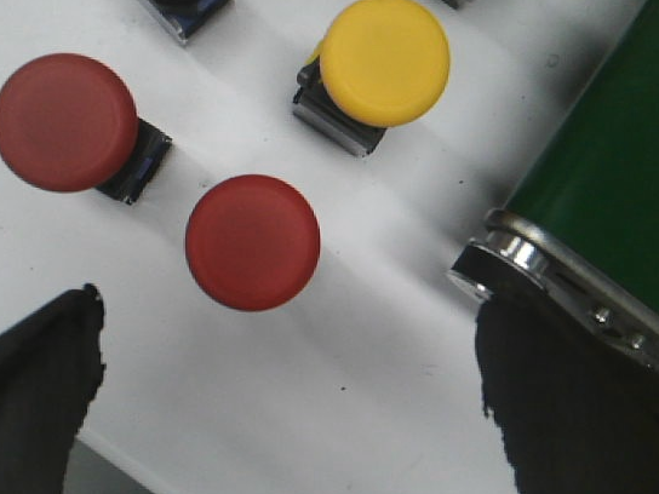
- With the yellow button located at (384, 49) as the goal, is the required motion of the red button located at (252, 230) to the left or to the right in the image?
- right
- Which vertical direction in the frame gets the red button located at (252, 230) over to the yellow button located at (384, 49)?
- up
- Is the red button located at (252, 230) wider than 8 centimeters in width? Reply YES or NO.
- NO
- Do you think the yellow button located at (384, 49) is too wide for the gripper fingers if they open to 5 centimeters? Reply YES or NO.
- NO
